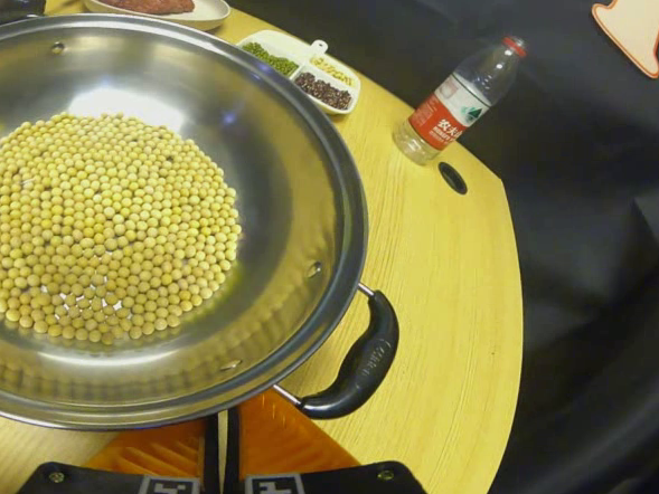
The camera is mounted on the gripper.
At what distance from the camera does the spot at (204,62) appear? A rough figure will do.
Answer:
About 19 centimeters.
From where this photo was taken, how far away is the wooden table near (449,313)? A rough figure will do.
Answer:
About 32 centimeters.
whats closer to the camera the spot at (238,28) or the spot at (424,231)
Answer:
The spot at (424,231).
What is the depth value of the spot at (151,76)? A rough figure will do.
Answer:
About 19 centimeters.
From this vantage point, how far off is the spot at (485,331)? A rough figure will do.
Answer:
About 34 centimeters.
what depth is the spot at (380,164) at
A rough figure will do.
Answer:
About 39 centimeters.
